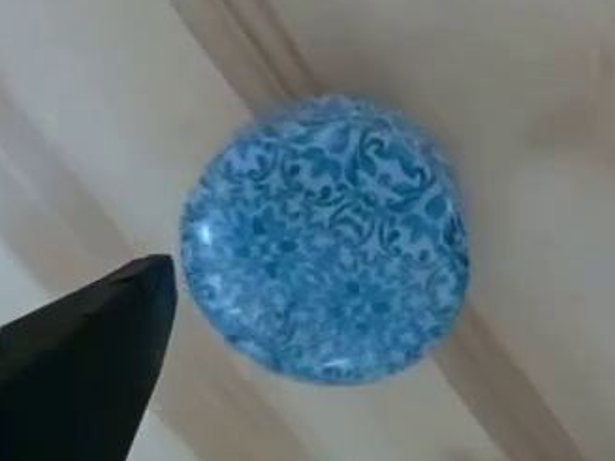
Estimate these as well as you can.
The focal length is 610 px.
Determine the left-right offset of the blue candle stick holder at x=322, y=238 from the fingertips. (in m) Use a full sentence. With respect to the gripper tips, the lateral displacement of the blue candle stick holder at x=322, y=238 is 0.015 m left.
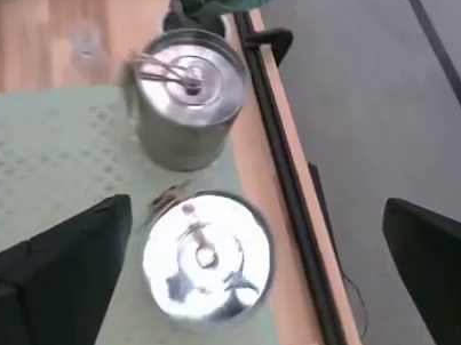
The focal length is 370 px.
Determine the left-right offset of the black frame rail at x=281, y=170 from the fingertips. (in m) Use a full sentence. With respect to the gripper tips, the lateral displacement of the black frame rail at x=281, y=170 is 0.063 m right.
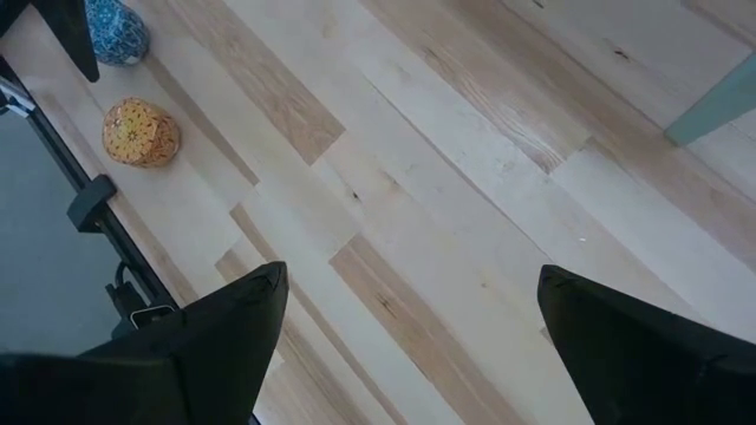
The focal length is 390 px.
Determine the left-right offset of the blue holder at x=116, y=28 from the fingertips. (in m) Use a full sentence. With respect to the gripper tips, the lateral displacement of the blue holder at x=116, y=28 is 0.266 m left.
